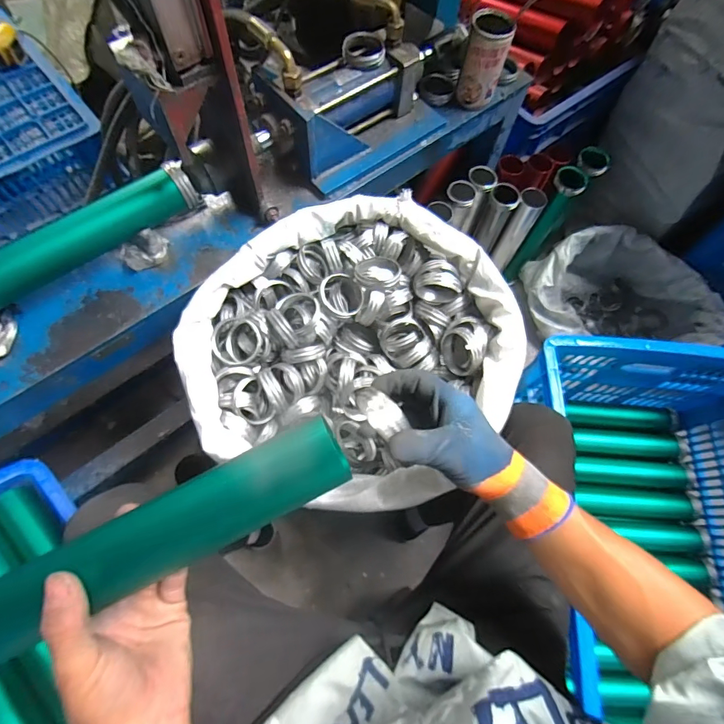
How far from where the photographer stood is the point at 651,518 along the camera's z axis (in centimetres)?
82.3

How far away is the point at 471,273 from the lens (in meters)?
0.513

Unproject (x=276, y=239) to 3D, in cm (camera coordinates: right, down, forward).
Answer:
(-10.9, -15.7, 52.0)

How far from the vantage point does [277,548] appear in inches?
35.20

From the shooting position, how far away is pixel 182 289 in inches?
20.49

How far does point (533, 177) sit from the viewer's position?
0.830 m

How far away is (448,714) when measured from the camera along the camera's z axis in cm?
30.1

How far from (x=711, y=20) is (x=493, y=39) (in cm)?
55.3

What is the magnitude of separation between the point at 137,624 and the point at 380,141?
65.3 centimetres

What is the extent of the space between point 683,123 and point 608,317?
0.445m

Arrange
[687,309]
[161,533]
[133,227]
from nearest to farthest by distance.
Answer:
[161,533] → [133,227] → [687,309]

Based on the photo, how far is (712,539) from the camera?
762mm

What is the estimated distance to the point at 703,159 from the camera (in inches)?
34.08

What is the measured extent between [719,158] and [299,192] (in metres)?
0.886

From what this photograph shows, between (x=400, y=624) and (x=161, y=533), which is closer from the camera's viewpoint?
(x=161, y=533)

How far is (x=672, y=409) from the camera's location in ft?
2.764

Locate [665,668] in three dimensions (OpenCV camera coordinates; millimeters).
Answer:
(226, 228, 302)

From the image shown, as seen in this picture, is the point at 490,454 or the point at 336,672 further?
the point at 336,672

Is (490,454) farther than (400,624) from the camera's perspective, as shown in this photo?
No

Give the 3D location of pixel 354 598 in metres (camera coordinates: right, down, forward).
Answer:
(-0.015, 0.480, 0.825)

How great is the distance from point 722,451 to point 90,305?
1.092 metres

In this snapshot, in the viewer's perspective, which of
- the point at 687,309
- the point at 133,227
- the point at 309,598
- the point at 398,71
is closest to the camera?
the point at 133,227

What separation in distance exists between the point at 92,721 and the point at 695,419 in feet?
3.385
